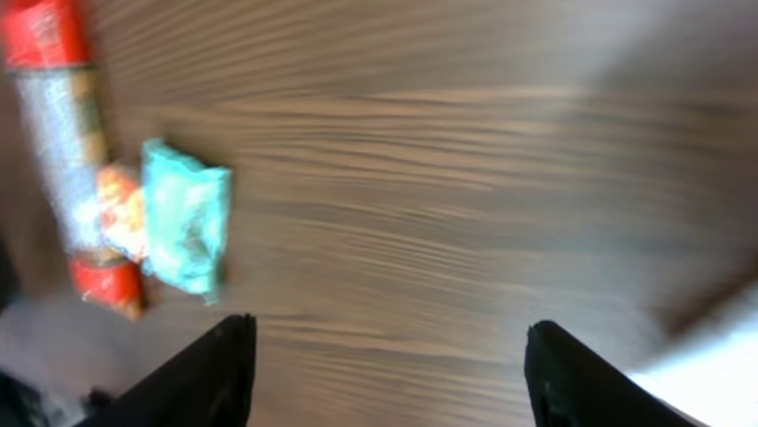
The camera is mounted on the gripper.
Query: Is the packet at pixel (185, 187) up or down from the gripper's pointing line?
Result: Down.
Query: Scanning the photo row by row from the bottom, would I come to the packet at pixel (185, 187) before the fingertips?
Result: No.
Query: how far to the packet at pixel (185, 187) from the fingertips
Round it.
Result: Roughly 31 cm.
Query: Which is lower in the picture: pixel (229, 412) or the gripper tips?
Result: Pixel (229, 412).
